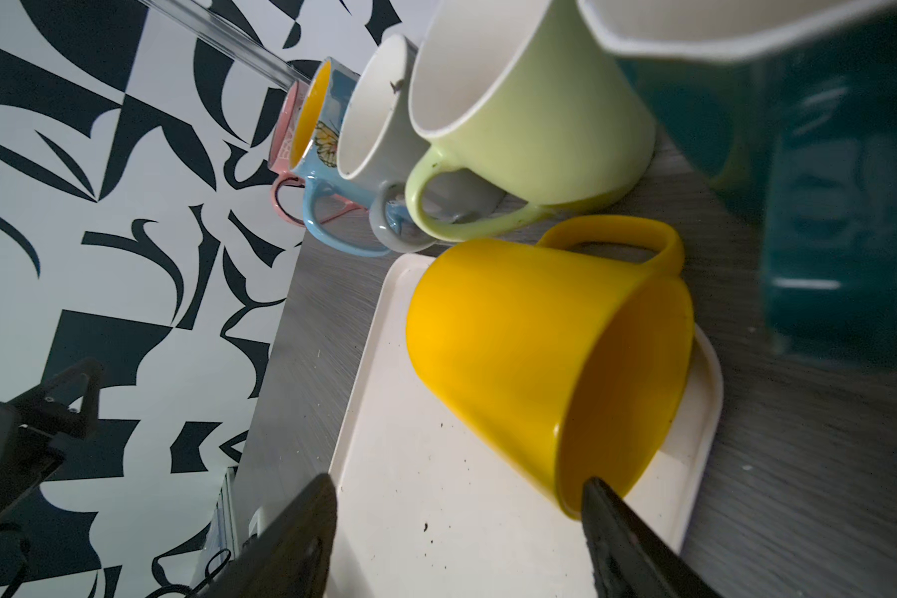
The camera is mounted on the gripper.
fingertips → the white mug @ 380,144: 6.1 in
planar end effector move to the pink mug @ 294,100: 6.2 in left, 4.1 in up
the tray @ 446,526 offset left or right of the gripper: 0.4 in left
